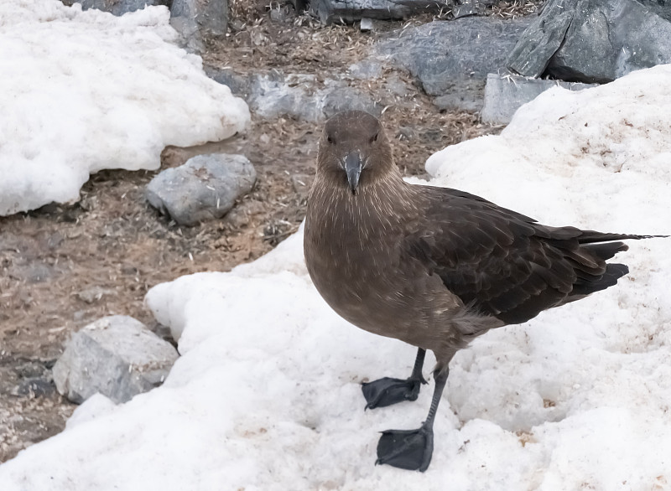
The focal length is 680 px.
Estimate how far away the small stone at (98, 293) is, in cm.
517.2
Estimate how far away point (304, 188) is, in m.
6.418
